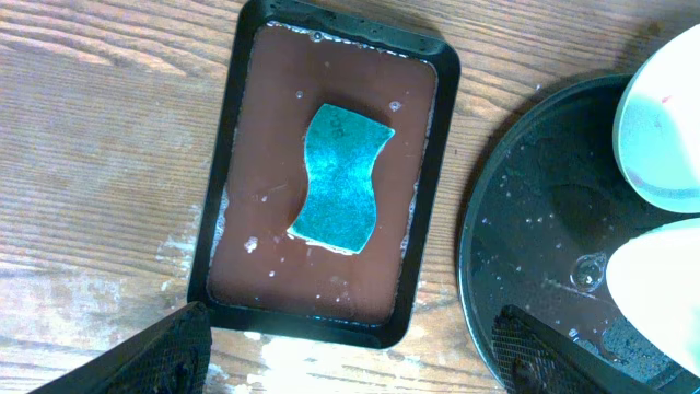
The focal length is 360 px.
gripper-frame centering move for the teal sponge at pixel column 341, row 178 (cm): left 0.9 and down 4.6
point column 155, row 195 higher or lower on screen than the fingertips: higher
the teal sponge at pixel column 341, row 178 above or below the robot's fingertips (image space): above
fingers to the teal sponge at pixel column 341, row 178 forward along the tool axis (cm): 20.6
